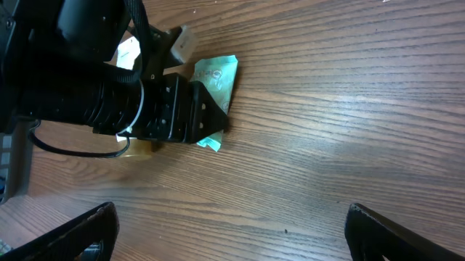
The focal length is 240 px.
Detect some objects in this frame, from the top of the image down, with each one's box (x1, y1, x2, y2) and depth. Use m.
- light green packet: [191, 55, 238, 152]; 0.316 m
- gray plastic tray: [0, 122, 33, 204]; 0.527 m

